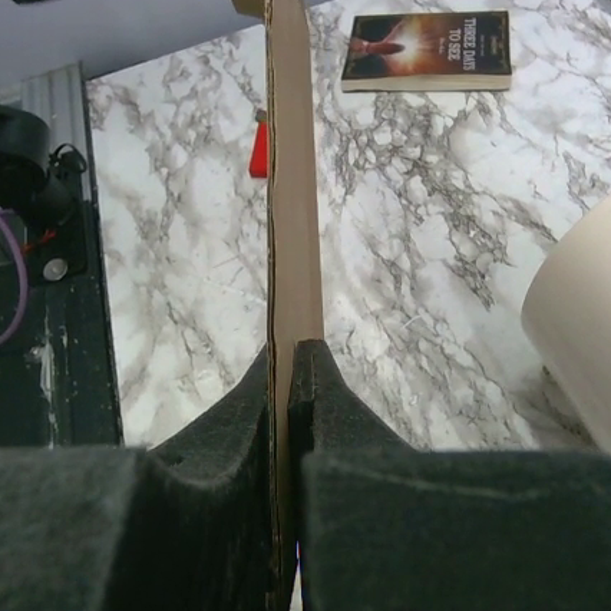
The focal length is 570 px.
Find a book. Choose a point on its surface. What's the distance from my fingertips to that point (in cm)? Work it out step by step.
Where the fingertips would meet: at (295, 348), depth ≈ 14.9 cm
Book: at (451, 50), depth ≈ 72.3 cm
Ahead = object depth - fingertip depth = 72.3 - 14.9 = 57.4 cm
Right of the fingertips ≈ 17.4 cm
Down from the fingertips ≈ -31.2 cm
Straight-line distance = √(ahead² + right² + down²) = √(57.4² + 17.4² + (-31.2)²) = 67.6 cm
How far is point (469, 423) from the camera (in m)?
0.500
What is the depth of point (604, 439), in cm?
36.3
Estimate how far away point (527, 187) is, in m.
0.615
